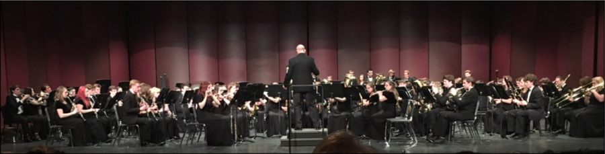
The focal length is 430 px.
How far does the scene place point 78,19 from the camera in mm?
11148

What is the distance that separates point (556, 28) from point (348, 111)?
12.7 feet

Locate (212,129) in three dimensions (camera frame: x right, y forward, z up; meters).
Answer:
(-1.45, 7.02, -0.85)

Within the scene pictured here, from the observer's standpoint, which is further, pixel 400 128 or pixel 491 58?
pixel 491 58

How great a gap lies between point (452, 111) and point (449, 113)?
1.20 ft

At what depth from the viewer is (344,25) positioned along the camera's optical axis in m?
13.8

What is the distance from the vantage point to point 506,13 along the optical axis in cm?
883

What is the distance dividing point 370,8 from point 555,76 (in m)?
6.59

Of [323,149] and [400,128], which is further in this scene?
[400,128]

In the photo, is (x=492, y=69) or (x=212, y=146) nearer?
(x=212, y=146)

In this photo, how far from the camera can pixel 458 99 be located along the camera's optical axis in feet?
22.9

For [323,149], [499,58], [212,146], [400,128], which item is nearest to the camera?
[323,149]

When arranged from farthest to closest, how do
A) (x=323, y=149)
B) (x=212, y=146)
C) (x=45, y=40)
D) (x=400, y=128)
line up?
(x=45, y=40) → (x=400, y=128) → (x=212, y=146) → (x=323, y=149)

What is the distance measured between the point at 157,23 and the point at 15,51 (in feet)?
16.4

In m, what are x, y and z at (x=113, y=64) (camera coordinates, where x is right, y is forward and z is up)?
(-5.56, 12.75, 0.36)

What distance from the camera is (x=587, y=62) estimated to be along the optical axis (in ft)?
26.7

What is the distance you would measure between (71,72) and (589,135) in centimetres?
1137

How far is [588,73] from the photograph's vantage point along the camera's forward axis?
325 inches

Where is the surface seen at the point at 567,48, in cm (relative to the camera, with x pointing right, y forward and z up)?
(481, 787, 52)

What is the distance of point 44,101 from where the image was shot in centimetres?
855

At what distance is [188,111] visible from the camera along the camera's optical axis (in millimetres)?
7688

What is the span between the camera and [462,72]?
44.8ft

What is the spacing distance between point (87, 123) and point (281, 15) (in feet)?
25.0
